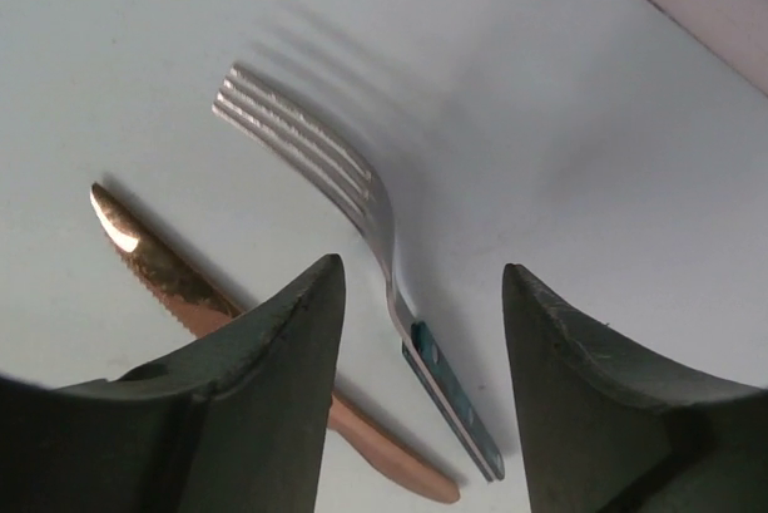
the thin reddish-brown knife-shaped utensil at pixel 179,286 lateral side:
left
